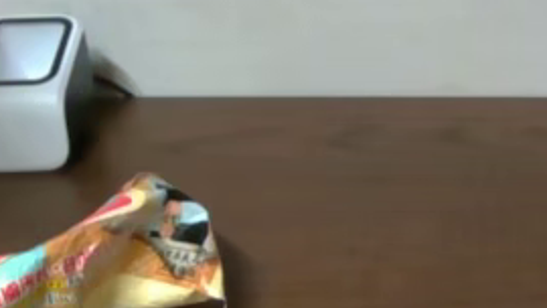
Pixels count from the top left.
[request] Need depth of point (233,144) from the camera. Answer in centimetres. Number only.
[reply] 53.3
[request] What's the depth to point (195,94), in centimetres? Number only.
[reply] 62.1
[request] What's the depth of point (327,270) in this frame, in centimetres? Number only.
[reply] 38.4
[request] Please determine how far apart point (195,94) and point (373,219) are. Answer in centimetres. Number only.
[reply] 25.7
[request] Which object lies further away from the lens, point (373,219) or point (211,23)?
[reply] point (211,23)
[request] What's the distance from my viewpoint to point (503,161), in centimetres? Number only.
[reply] 48.8
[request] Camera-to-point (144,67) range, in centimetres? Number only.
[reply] 61.3
